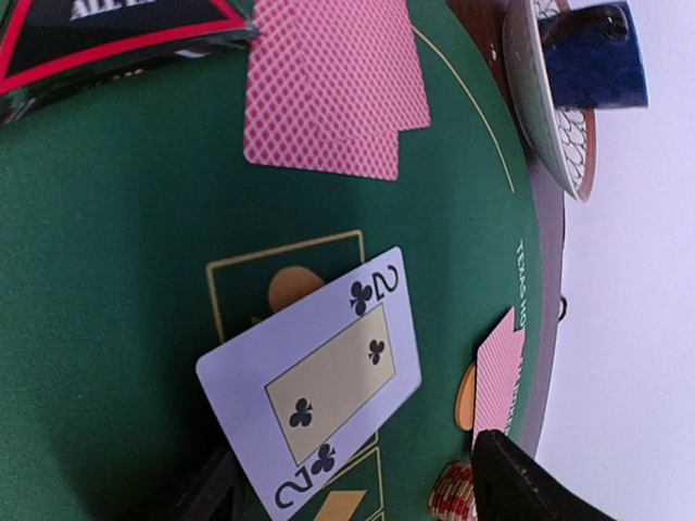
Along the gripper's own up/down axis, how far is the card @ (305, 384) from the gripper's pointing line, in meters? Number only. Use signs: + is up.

+0.012

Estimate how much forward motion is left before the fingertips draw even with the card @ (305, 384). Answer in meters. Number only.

0.017

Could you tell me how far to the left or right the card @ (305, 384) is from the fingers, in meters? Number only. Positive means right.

-0.015

